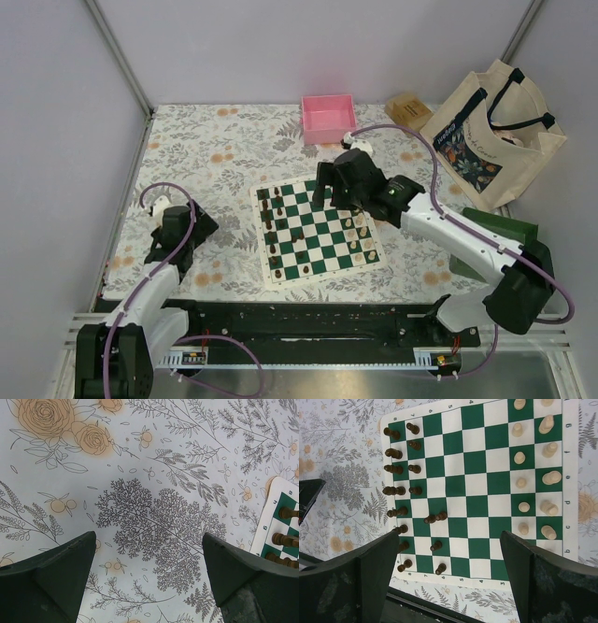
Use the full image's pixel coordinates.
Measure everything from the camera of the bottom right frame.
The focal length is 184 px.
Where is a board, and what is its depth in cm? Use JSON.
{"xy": [476, 499], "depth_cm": 31.4}
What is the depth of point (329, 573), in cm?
6.9
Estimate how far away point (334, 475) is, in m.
0.419
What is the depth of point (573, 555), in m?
0.276
